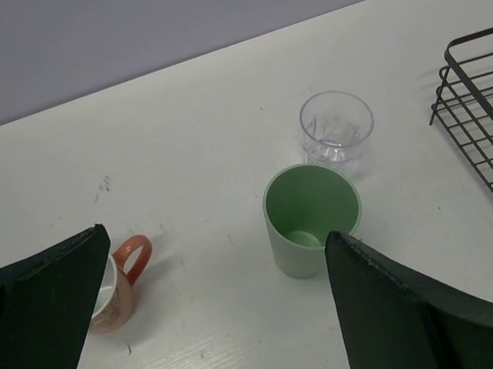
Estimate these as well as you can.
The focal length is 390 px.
Prompt: Once the image is turned upside down by a half-turn rotation, is the pinkish mug on the right or left of the green tumbler?
Response: Right

Prompt: Pushing it toward the image centre, which direction does the pinkish mug go: right or left?
Response: Right

